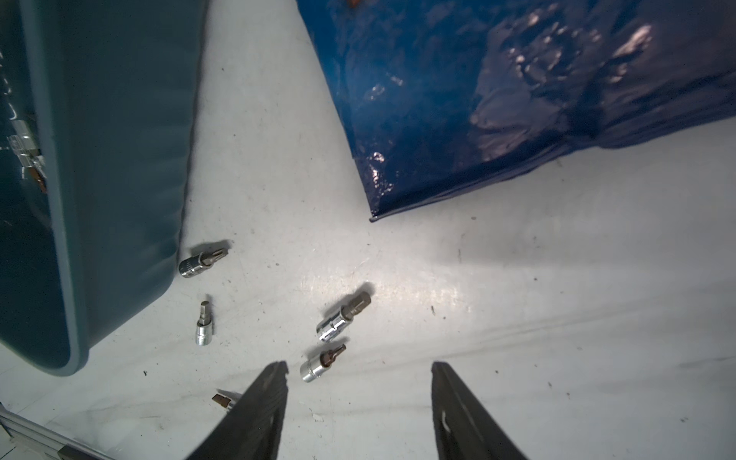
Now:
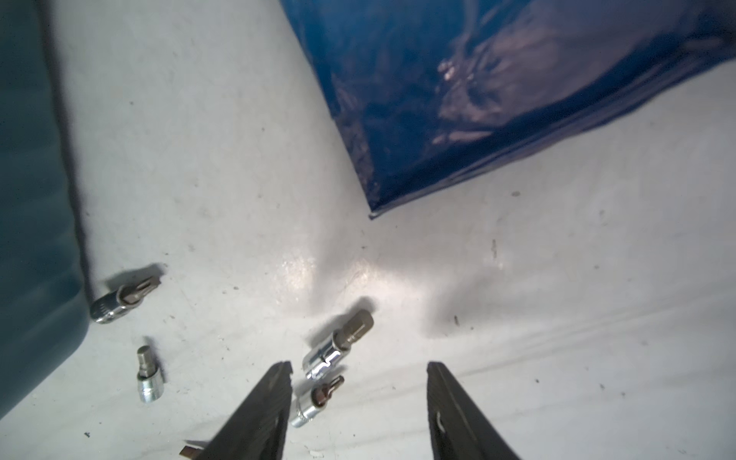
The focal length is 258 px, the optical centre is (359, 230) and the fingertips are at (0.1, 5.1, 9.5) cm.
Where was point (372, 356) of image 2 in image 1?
[368, 332]
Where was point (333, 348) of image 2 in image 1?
[340, 317]
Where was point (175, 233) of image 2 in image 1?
[243, 220]
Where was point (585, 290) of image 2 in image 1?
[528, 297]
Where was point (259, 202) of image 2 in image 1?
[302, 205]
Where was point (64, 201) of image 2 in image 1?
[181, 191]
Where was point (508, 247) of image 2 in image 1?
[469, 256]
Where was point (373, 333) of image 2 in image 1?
[370, 311]
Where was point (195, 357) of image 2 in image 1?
[239, 316]
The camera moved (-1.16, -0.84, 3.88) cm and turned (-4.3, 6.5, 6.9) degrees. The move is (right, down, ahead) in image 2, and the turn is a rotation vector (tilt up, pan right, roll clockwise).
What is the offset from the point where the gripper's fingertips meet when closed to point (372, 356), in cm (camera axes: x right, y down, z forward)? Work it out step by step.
In image 1: (368, 332)
Lens distortion: small
With the camera's turn undone = (368, 332) rotated by (4.3, -6.5, -6.9) degrees = (350, 310)
Parallax in y = 310 - 356 = -46 px
Pixels from centre = 310 - 230 = 80 px
Depth = (focal length * move down - pixels from centre * move ahead) / parallax = (258 * (-0.84) - 80 * 3.88) / (-46) = (-216.72 - 310.4) / (-46) = -527.12 / (-46) = 11.5 cm
Right of the camera: about 0.6 cm
Down from the camera: about 5.3 cm
Offset = (right, down, depth) - fingertips = (0.6, 5.3, 11.5) - (0.1, 5.1, 9.5) = (0.5, 0.2, 2.0) cm
Would closing now pinch that exact spot? no
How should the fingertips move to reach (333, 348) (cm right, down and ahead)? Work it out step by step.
In image 1: (340, 317)
Lens distortion: small
With the camera's turn undone = (340, 317) rotated by (4.3, -6.5, -6.9) degrees = (320, 300)
Parallax in y = 300 - 348 = -48 px
Pixels from centre = 300 - 230 = 70 px
Depth = (focal length * move down - pixels from centre * move ahead) / parallax = (258 * (-0.84) - 70 * 3.88) / (-48) = (-216.72 - 271.6) / (-48) = -488.32 / (-48) = 10.2 cm
Right of the camera: about -1.0 cm
Down from the camera: about 4.4 cm
Offset = (right, down, depth) - fingertips = (-1.0, 4.4, 10.2) - (0.1, 5.1, 9.5) = (-1.1, -0.7, 0.7) cm
Would closing now pinch that exact spot? maybe
